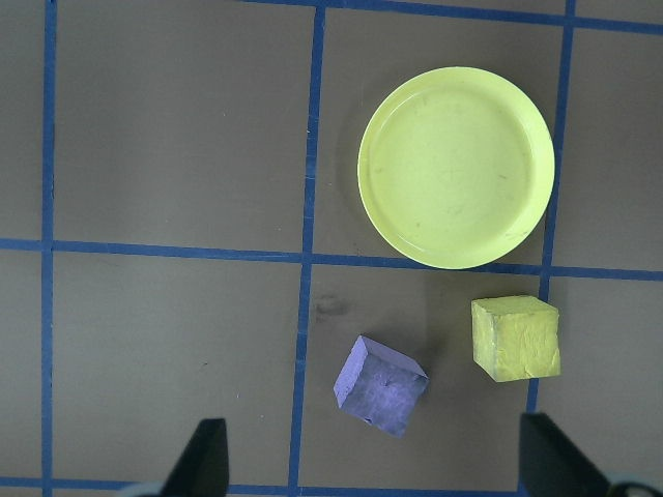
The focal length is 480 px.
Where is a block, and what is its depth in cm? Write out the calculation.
Position in the image: (380, 383)
Edge pixels: (343, 367), (415, 403)
Size in pixels = √((415 - 343)² + (403 - 367)²) = 80 px
Physical size ≈ 7.7 cm
Distance = focal length × physical size / size in pixels = 480 × 7.7 / 80 = 46.2 cm
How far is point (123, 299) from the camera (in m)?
0.46
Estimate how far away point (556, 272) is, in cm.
47.9
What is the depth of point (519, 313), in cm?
42.1
